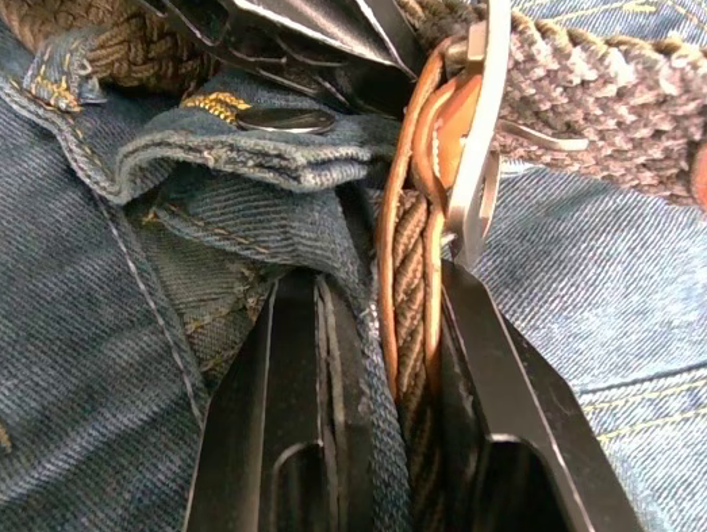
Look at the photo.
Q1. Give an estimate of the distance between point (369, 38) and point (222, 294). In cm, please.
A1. 5.2cm.

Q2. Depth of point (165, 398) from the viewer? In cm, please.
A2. 9.2cm.

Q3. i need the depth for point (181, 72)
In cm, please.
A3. 10.8cm.

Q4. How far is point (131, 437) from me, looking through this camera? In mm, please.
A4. 89mm.

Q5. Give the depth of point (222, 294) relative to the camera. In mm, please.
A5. 99mm.

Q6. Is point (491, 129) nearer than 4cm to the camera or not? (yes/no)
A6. No.

